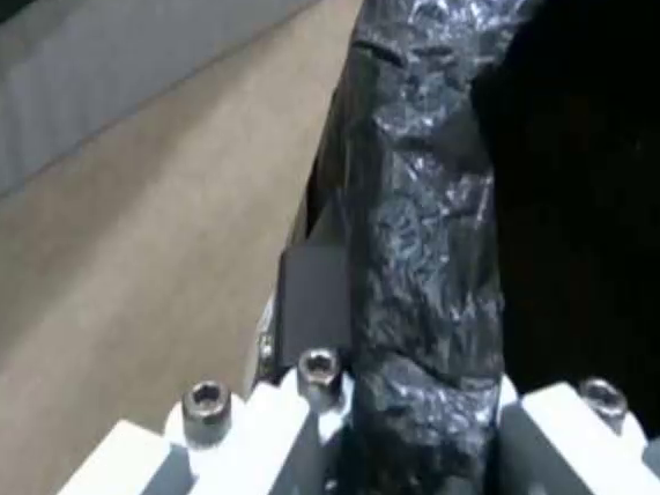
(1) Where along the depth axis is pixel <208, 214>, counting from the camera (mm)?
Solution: 626 millimetres
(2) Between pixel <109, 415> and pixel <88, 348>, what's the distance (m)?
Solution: 0.059 metres
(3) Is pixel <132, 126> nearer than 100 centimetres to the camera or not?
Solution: yep
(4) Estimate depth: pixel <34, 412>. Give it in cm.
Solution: 47.3 centimetres
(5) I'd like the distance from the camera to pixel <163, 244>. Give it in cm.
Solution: 59.3 centimetres
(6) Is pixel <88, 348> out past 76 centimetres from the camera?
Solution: nope
